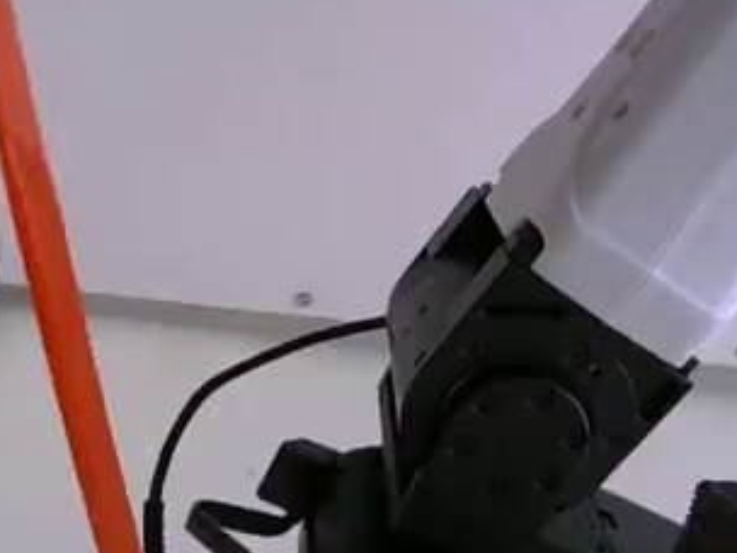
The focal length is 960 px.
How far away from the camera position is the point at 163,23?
761 mm

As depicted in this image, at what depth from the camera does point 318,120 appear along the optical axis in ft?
2.681

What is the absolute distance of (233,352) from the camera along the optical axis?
91.0 cm

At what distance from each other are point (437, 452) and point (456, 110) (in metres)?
0.598

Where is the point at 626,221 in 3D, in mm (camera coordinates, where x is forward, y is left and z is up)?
(235, -60, 13)

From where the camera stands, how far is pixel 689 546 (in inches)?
4.05

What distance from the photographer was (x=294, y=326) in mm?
936

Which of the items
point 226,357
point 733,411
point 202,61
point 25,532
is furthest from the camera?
point 733,411

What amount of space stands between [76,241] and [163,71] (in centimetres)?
19.8

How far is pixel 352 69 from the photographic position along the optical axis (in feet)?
2.602

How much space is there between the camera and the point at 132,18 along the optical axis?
75.7 centimetres

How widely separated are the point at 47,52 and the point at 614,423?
65.6 cm

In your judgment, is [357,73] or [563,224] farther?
[357,73]

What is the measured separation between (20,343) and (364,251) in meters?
0.335

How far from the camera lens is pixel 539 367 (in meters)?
0.245

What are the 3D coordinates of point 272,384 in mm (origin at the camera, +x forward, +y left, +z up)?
(881, 89, -98)

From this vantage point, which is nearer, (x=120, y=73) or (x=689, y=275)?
(x=689, y=275)

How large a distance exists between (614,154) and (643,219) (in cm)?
1.7

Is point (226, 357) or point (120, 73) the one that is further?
point (226, 357)

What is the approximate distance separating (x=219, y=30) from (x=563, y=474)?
1.963ft

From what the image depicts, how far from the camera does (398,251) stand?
89.2cm

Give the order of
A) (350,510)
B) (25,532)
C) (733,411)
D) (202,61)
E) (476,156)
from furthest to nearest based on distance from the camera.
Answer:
(733,411) → (476,156) → (202,61) → (25,532) → (350,510)

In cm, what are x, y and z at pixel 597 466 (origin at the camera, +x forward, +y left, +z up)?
(25.3, -5.6, -4.7)
